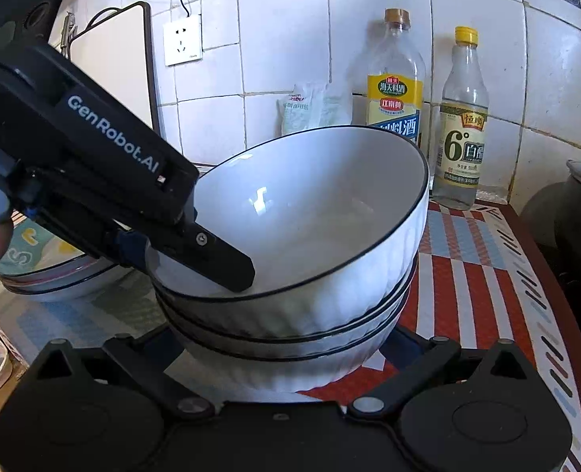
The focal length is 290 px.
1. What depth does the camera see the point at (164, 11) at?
The point at (164, 11) sits about 38.9 centimetres away.
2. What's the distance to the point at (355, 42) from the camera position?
Approximately 34.5 centimetres.
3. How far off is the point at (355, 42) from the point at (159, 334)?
Looks like 42.4 centimetres.
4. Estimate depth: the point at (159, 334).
9.2 centimetres.
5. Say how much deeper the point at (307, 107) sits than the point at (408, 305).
Estimated 19.6 centimetres.
